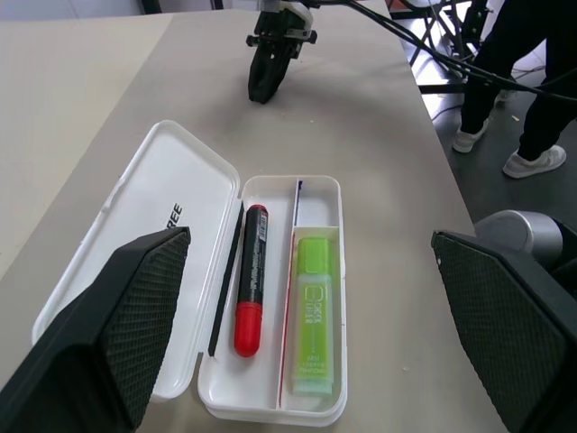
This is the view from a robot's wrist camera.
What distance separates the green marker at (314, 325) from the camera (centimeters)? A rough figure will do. 23
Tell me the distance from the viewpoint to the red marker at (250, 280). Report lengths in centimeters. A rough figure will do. 25
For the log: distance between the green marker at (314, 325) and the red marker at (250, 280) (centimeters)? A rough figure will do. 5
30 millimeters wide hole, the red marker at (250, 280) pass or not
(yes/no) Yes.
